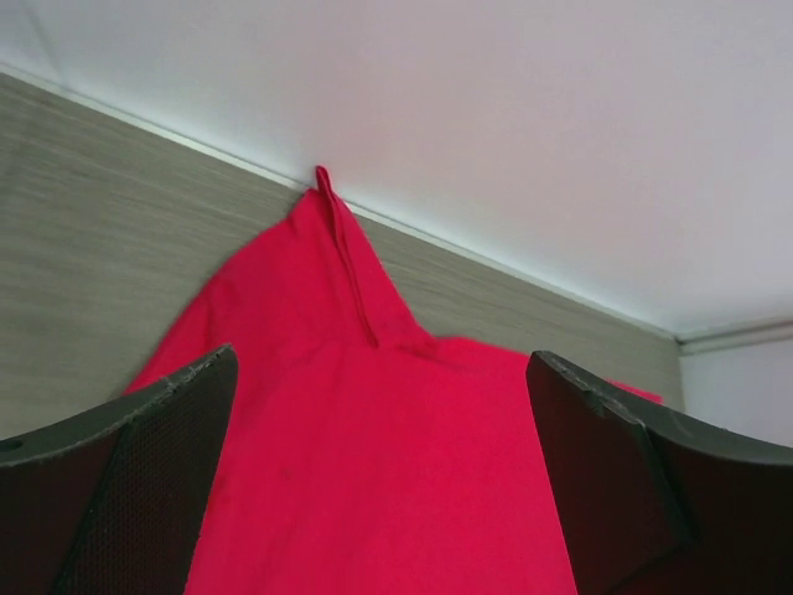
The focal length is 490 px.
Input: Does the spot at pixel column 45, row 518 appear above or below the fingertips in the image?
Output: below
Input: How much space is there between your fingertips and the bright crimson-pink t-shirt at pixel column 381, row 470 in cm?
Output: 26.9
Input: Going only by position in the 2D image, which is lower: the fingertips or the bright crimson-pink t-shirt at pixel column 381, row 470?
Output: the bright crimson-pink t-shirt at pixel column 381, row 470
